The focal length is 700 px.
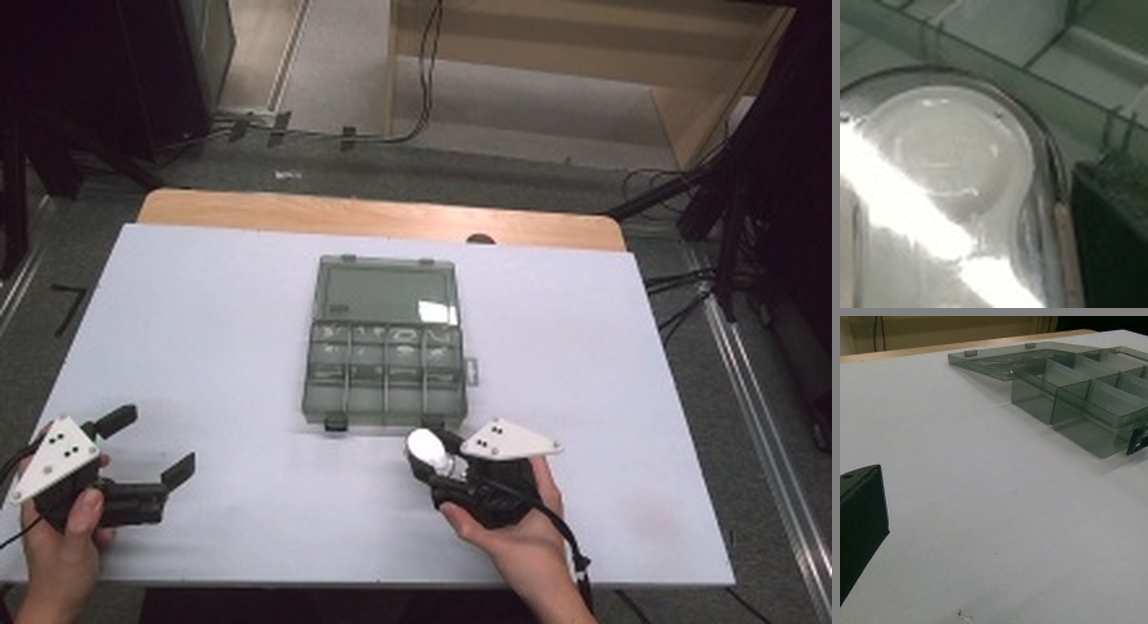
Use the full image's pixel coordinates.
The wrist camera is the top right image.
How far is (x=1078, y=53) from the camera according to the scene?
21.7cm

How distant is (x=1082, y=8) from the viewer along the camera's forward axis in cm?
21.8

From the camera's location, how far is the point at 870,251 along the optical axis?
9.2 cm

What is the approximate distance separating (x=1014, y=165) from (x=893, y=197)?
17 millimetres

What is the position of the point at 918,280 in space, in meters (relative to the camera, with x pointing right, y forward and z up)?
(-0.010, 0.091, -0.017)

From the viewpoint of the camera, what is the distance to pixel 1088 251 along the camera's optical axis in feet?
0.320

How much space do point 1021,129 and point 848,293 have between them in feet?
0.109

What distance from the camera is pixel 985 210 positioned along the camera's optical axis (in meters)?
0.095

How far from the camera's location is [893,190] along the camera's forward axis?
94 millimetres

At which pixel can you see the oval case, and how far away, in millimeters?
(931, 283), 92 millimeters

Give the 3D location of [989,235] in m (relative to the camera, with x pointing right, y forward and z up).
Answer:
(-0.001, 0.095, -0.011)

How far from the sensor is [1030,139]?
0.333 feet

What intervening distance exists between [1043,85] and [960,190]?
0.192ft

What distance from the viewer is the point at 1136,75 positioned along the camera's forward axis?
21.2 cm
